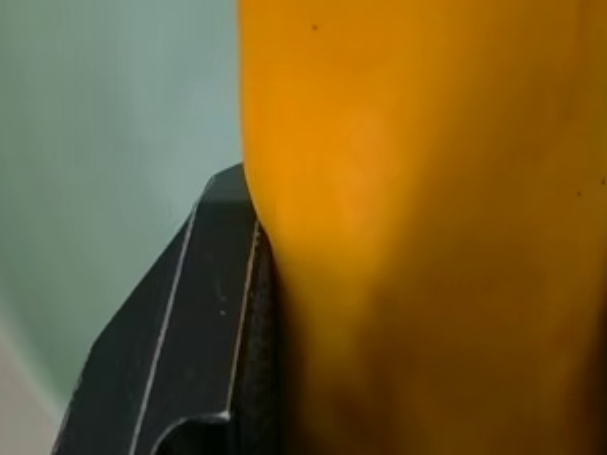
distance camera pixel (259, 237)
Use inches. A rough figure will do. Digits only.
3
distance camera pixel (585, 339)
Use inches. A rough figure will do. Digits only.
3
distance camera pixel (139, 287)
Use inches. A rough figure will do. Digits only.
3
